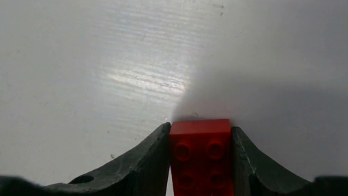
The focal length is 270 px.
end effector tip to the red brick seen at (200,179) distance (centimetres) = 2.5
